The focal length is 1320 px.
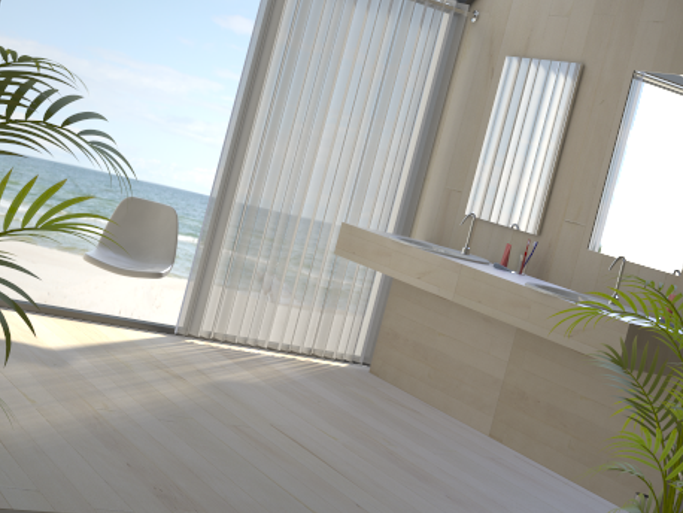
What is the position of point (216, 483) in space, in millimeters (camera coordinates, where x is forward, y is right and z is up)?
(4309, -391, -723)

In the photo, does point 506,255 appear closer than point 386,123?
Yes

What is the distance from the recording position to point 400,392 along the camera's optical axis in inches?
271

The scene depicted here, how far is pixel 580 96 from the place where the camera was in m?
6.34

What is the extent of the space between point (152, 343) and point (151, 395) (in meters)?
1.20

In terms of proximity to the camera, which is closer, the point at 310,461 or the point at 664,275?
the point at 310,461

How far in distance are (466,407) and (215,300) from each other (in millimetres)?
1424

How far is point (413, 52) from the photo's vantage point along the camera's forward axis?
7.14m

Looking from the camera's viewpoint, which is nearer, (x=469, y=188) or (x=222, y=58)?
(x=469, y=188)

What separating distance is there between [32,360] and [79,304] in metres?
11.7

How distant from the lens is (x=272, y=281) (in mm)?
7006

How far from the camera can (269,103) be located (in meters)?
6.82

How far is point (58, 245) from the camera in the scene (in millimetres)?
16832

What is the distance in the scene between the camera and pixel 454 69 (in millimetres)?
7386

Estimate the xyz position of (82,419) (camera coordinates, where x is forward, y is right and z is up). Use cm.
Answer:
(472, -89, -56)

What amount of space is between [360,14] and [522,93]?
0.98 metres

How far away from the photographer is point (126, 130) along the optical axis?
55.3 ft

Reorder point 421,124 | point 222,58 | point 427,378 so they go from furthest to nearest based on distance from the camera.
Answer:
point 222,58
point 421,124
point 427,378

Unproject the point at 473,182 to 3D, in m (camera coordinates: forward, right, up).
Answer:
(6.97, 0.70, 0.39)

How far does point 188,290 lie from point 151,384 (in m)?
1.29

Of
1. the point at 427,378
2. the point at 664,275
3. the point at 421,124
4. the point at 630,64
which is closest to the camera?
the point at 664,275

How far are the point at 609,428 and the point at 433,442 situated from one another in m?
0.78

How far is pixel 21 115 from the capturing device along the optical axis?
16.5 metres
